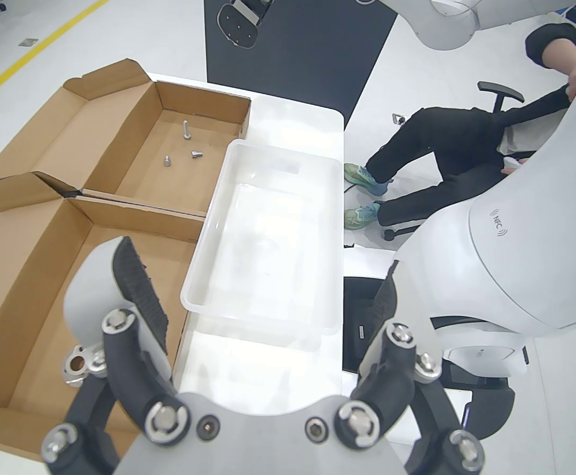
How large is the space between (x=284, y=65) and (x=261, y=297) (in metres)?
1.17

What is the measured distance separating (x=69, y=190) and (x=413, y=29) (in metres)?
0.67

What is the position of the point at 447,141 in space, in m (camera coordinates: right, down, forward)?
(0.681, -0.412, 1.149)

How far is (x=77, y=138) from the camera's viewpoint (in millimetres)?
463

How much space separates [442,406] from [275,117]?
675mm

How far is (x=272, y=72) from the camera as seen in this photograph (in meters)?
1.21

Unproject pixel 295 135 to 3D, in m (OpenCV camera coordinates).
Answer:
(0.017, -0.245, 0.625)

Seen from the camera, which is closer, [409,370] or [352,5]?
[409,370]

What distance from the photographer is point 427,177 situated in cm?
177.3

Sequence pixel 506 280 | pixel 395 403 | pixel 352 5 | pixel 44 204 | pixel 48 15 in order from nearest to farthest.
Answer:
pixel 395 403
pixel 506 280
pixel 44 204
pixel 352 5
pixel 48 15

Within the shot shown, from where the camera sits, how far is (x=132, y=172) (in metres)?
0.47

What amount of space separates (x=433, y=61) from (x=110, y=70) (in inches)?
131.55

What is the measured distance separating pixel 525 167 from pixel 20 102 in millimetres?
2395

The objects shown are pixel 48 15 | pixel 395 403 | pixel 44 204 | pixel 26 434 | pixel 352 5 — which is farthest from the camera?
pixel 48 15

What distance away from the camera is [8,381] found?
0.26 m

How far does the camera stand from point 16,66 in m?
1.55

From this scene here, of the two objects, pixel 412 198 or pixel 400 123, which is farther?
pixel 400 123

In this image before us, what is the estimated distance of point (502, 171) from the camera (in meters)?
1.00

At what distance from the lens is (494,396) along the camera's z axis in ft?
2.48

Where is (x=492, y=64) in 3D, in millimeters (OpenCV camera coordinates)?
(2465, -2088, 3157)

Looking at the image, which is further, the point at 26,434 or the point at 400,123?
the point at 400,123

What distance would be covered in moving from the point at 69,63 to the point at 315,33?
187.6 centimetres

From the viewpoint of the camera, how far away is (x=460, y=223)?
0.39 m
